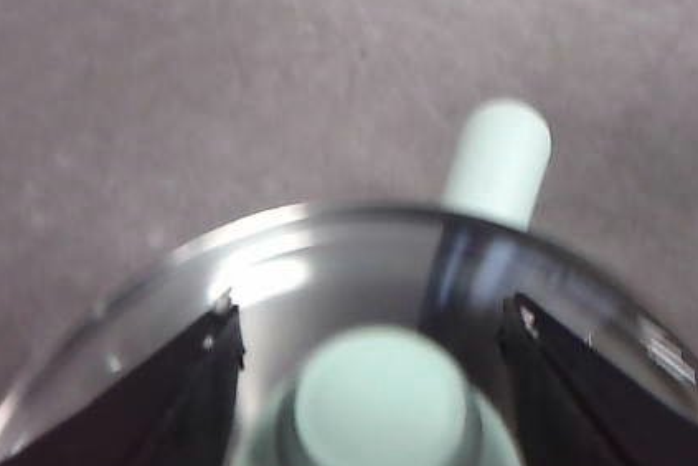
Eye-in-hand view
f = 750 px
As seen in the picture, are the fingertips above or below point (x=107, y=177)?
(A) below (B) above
(A)
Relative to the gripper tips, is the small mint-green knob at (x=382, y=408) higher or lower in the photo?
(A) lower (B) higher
(A)
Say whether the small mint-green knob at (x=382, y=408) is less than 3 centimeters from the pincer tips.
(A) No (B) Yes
(B)
